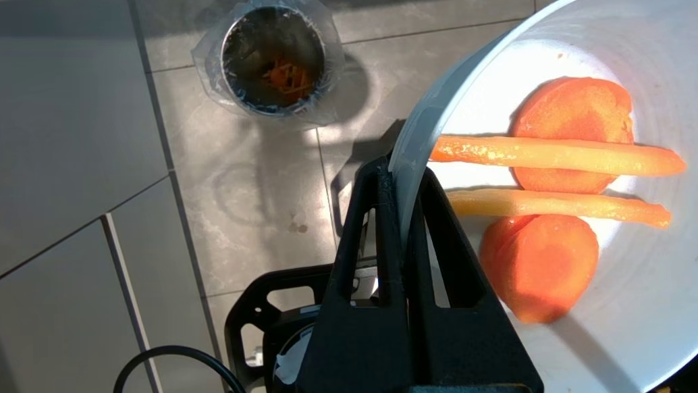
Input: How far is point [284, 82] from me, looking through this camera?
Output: 101.0 centimeters.
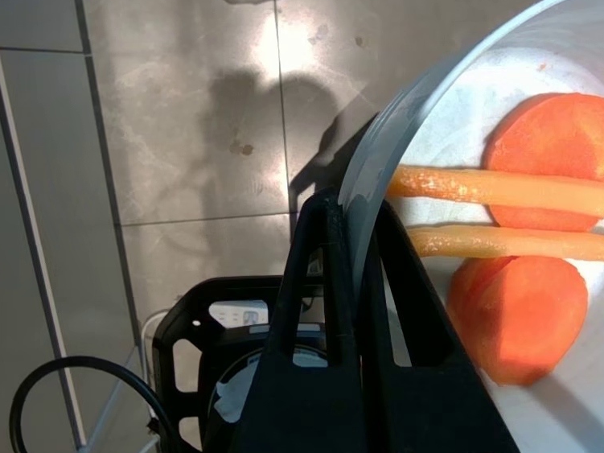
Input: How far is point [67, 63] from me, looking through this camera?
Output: 87.4 centimeters.
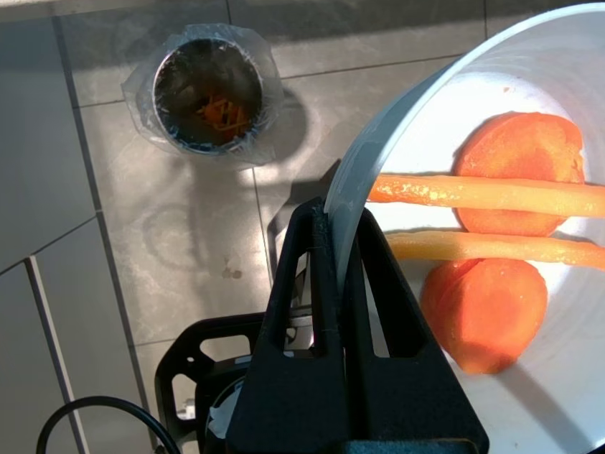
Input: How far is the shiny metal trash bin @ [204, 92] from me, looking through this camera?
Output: 96.1 centimeters.
